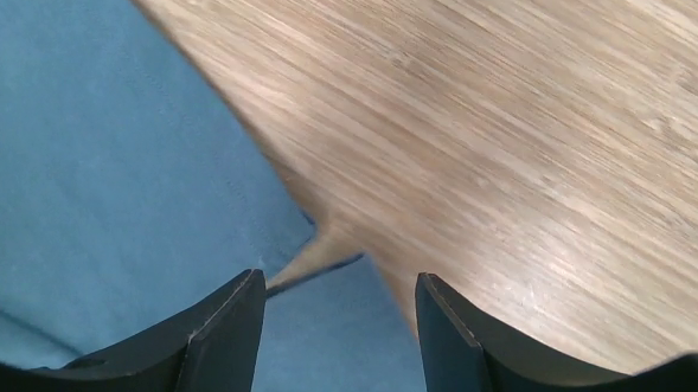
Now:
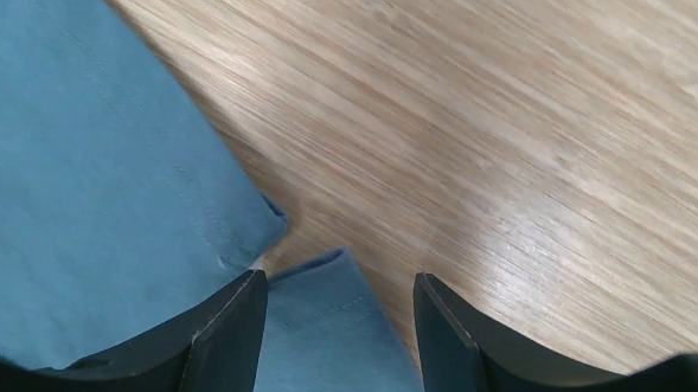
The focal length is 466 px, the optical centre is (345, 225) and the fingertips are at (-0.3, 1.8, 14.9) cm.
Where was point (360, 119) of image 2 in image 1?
[380, 144]
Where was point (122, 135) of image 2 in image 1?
[183, 156]
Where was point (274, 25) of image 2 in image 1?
[311, 69]
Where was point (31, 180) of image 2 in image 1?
[104, 192]
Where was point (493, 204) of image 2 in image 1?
[490, 216]
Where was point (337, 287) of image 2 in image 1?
[357, 286]
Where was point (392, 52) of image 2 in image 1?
[406, 91]
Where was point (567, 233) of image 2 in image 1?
[553, 242]
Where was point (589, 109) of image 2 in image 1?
[568, 138]
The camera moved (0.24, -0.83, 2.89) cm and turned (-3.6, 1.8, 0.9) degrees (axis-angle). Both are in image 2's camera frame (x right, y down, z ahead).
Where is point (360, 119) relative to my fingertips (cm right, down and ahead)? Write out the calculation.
In image 1: (380, 144)
Lens distortion: small
Corrected for the turn = (380, 144) rotated by (3.6, -1.8, -0.9) degrees = (364, 113)
Parallax in y = 113 - 119 = -6 px, too small to triangulate
Depth ≈ 14.0 cm
Right of the camera = (x - centre x) * depth / focal length = (360 - 345) * 14.0 / 466 = 0.5 cm
Down from the camera = (y - centre y) * depth / focal length = (119 - 225) * 14.0 / 466 = -3.2 cm
Offset = (right, down, depth) - fingertips = (0.5, -3.2, 14.0) - (-0.3, 1.8, 14.9) = (0.8, -5.0, -0.9) cm
If I closed now, would that point be between the fingertips? no
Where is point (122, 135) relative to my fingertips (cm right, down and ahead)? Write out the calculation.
In image 1: (183, 156)
Lens distortion: small
Corrected for the turn = (183, 156) rotated by (3.6, -1.8, -0.9) degrees = (163, 128)
Parallax in x = 163 - 122 = 41 px
Pixels from centre = 163 - 345 = -182 px
Depth = (focal length * move right - pixels from centre * move ahead) / parallax = (466 * 0.24 - (-182) * 2.89) / 41 = (111.84 - (-525.98)) / 41 = 637.82 / 41 = 15.6 cm
Right of the camera = (x - centre x) * depth / focal length = (122 - 345) * 15.6 / 466 = -7.5 cm
Down from the camera = (y - centre y) * depth / focal length = (135 - 225) * 15.6 / 466 = -3.0 cm
Offset = (right, down, depth) - fingertips = (-7.5, -3.0, 15.6) - (-0.3, 1.8, 14.9) = (-7.2, -4.8, 0.7) cm
If I closed now, would that point be between the fingertips? no
